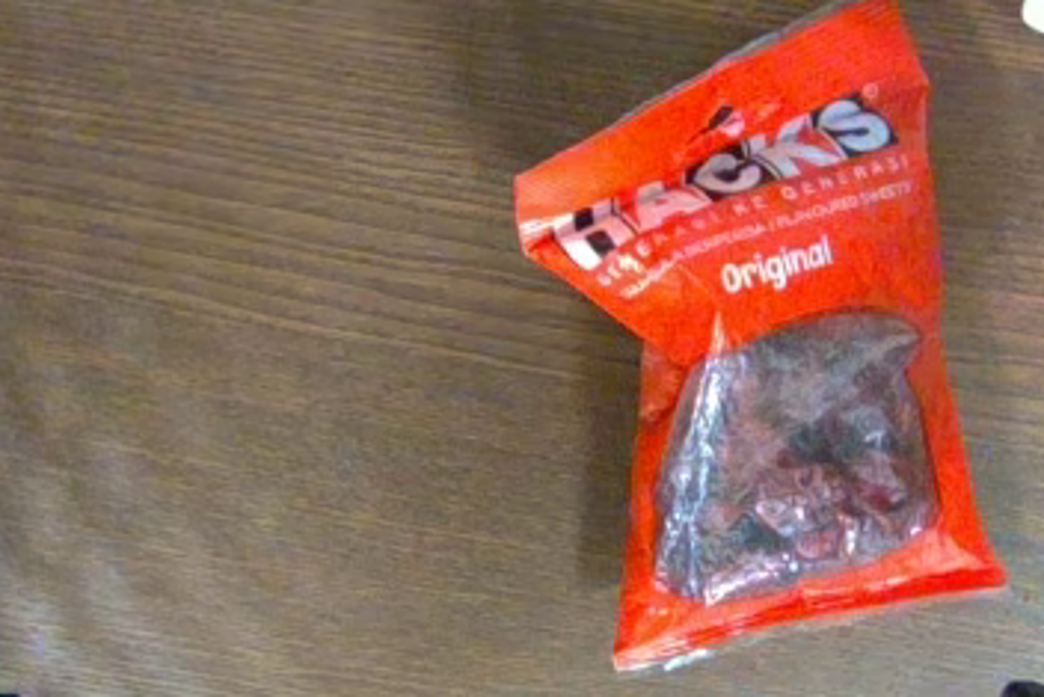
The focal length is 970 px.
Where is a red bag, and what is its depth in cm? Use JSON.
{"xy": [734, 217], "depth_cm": 22.4}
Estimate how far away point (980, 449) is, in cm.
27.8
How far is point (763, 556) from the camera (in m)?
0.251
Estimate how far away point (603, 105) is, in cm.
27.4
